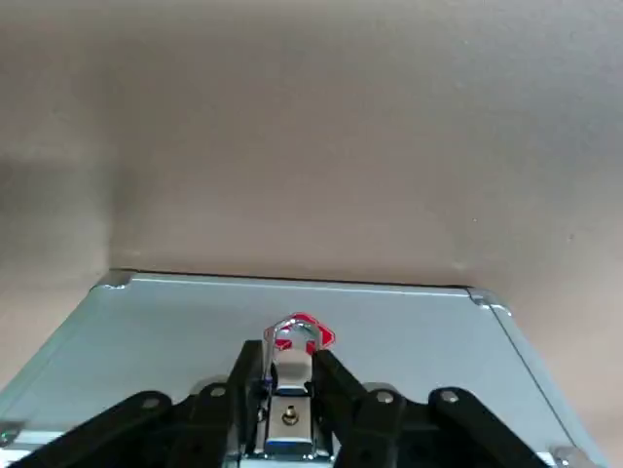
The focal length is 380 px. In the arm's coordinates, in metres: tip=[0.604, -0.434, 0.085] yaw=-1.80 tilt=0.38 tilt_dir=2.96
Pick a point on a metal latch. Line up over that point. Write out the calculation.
Metal latch: at (292, 381)
Spot straight below the gripper: (293, 362)
Gap right in the picture ≈ 0.000 m
Gap up in the picture ≈ -0.003 m
Picture right, in the arm's axes = (cos(yaw), sin(yaw)) = (cos(-1.80), sin(-1.80)) = (-0.227, -0.974)
Picture up, in the arm's axes = (-sin(yaw), cos(yaw)) = (0.974, -0.227)
Move = gap right · picture right + gap up · picture up = 0.000 · (-0.227, -0.974) + (-0.003) · (0.974, -0.227) = (-0.003, 0.001) m
Goal = tip + move = (0.604, -0.434) + (-0.003, 0.001) = (0.601, -0.433) m
Length of the move = √((-0.003)² + 0.001²) = 0.003 m
Lined up before moving (within 0.02 m)? 0.003 < 0.02, so yes
